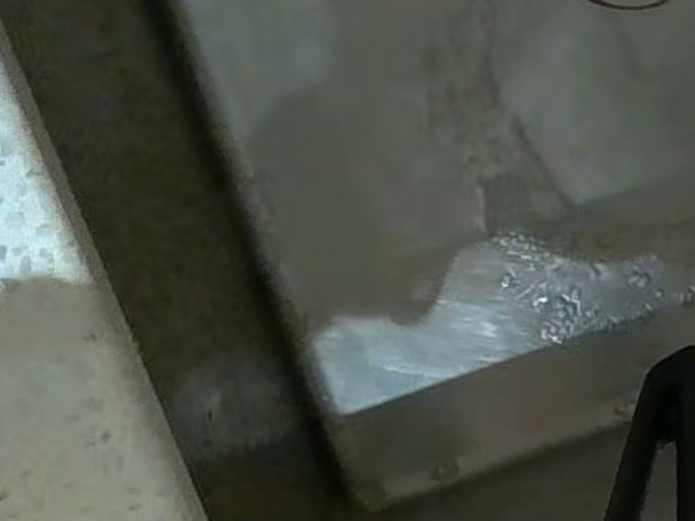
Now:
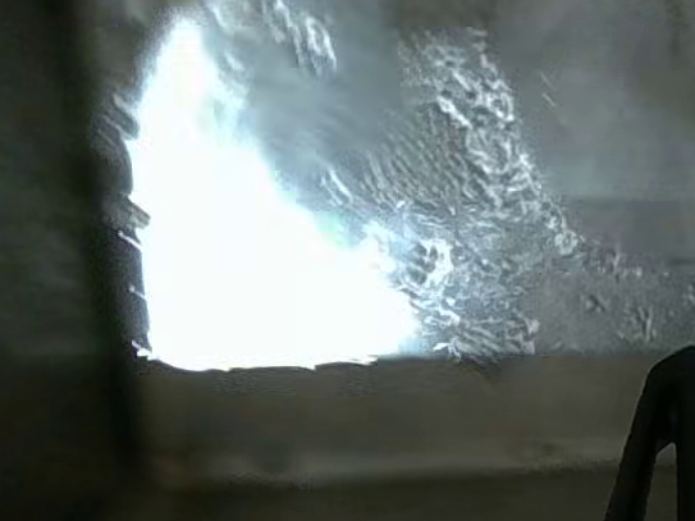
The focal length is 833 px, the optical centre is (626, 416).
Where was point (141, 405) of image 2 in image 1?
[327, 450]
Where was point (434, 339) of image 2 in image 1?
[519, 335]
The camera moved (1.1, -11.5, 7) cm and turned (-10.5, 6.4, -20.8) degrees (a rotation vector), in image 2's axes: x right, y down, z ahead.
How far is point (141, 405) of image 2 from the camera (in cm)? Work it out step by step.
Same point in image 1: (327, 450)
Lens distortion: small
With the camera's turn undone = (327, 450) rotated by (10.5, -6.4, 20.8) degrees = (248, 163)
Parallax in y = 163 - 405 = -242 px
Pixels from centre = 163 - 416 = -253 px
Depth = (focal length * move down - pixels from centre * move ahead) / parallax = (833 * (-11.5) - (-253) * 7) / (-242) = (-9579.5 - (-1771)) / (-242) = -7808.5 / (-242) = 32.3 cm
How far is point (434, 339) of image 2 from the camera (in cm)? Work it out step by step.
Same point in image 1: (519, 335)
Lens distortion: small
With the camera's turn undone = (519, 335) rotated by (10.5, -6.4, 20.8) degrees = (485, 124)
Parallax in y = 124 - 339 = -215 px
Pixels from centre = 124 - 416 = -292 px
Depth = (focal length * move down - pixels from centre * move ahead) / parallax = (833 * (-11.5) - (-292) * 7) / (-215) = (-9579.5 - (-2044)) / (-215) = -7535.5 / (-215) = 35.0 cm
